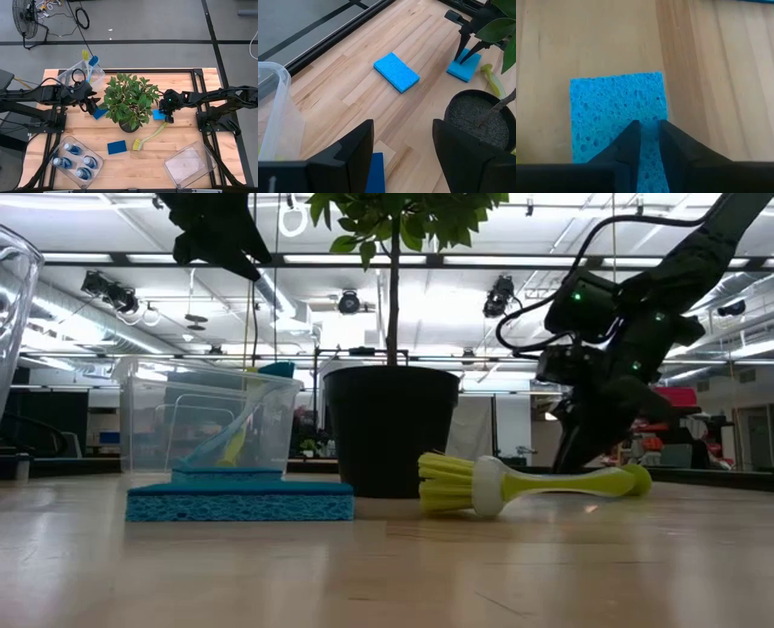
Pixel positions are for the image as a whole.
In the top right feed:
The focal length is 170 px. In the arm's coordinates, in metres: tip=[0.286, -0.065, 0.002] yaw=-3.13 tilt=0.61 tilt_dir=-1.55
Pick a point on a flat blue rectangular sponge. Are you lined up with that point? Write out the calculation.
Flat blue rectangular sponge: pixel (619, 115)
Where the gripper would land if lowered straight down: (650, 127)
Error right in the picture ≈ -0.019 m
Error up in the picture ≈ 0.007 m
Picture right, in the arm's axes = (cos(yaw), sin(yaw)) = (cos(-3.13), sin(-3.13)) = (-1.000, -0.012)
Picture up, in the arm's axes = (-sin(yaw), cos(yaw)) = (0.012, -1.000)
Move = error right × picture right + error up × picture up = -0.019 × (-1.000, -0.012) + 0.007 × (0.012, -1.000) = (0.019, -0.007) m
Target = tip + move = (0.286, -0.065) + (0.019, -0.007) = (0.305, -0.072) m
Length of the move = √(0.019² + (-0.007)²) = 0.02025 m
Lined up (within 0.02 m)? 0.02025 ≥ 0.02, so no
